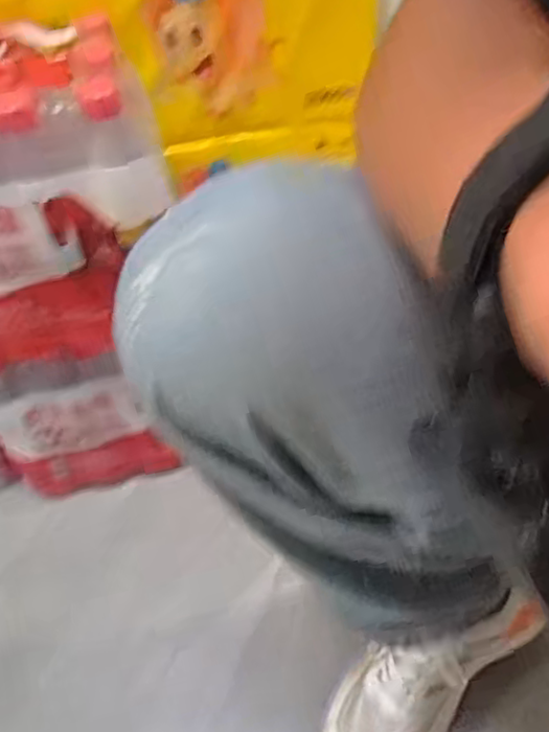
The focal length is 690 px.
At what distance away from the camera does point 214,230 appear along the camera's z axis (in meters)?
0.245

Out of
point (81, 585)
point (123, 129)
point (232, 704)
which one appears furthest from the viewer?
point (81, 585)

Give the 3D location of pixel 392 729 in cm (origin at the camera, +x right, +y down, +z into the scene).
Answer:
(10.2, 31.8, 55.8)

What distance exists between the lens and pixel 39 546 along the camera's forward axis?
77.9 cm

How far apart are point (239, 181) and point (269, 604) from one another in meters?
0.549

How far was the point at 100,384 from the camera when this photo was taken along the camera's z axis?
718 millimetres

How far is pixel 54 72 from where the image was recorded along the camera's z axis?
563 mm

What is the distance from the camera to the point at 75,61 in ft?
1.893

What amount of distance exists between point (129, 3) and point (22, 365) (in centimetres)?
34.7

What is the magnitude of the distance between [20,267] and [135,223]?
106 mm

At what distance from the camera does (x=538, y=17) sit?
0.751 feet

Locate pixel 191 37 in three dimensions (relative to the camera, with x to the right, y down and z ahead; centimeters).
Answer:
(-7.7, -30.1, 69.5)

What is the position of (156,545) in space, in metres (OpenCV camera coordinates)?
(-0.136, 0.213, 0.776)

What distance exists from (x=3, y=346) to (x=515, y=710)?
0.584 meters

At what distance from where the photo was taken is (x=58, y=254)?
59.4 centimetres

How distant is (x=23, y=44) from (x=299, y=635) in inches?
23.10

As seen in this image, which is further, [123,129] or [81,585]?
[81,585]

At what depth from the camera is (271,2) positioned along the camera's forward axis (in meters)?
0.688

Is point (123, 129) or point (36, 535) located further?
point (36, 535)

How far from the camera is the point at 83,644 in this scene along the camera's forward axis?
70.8cm

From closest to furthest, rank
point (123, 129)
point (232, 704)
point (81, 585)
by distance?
point (123, 129)
point (232, 704)
point (81, 585)

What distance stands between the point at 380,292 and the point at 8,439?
610 mm
